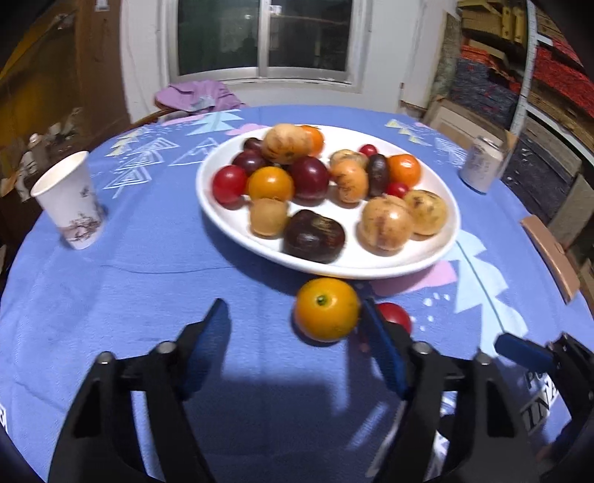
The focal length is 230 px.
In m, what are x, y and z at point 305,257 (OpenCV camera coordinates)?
(0.007, 0.008, 0.141)

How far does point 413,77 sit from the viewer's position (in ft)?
3.302

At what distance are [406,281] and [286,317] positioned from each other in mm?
97

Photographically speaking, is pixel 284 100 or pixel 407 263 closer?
pixel 407 263

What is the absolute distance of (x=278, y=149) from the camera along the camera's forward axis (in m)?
0.181

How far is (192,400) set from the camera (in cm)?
9.8

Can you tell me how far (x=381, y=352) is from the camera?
3.27 inches

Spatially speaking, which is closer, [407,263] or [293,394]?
[293,394]

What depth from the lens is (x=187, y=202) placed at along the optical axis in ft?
0.699

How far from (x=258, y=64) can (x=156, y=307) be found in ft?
4.588

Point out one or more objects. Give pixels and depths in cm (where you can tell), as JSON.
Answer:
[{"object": "red tomato", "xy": [395, 313], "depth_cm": 11.7}, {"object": "white oval plate", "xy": [237, 222]}, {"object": "drink can", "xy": [480, 163], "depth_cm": 25.8}, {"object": "paper cup", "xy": [69, 205]}, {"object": "orange fruit", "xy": [326, 310], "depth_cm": 10.9}]

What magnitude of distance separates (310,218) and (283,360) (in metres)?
0.092

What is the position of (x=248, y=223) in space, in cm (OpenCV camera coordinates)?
(-3.6, -1.8, 18.0)

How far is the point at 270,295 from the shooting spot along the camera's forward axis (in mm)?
150

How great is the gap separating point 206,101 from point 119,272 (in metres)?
0.917

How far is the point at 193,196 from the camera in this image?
22.1 centimetres

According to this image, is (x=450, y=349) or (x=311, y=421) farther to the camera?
(x=450, y=349)

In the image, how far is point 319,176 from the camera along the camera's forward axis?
187 mm
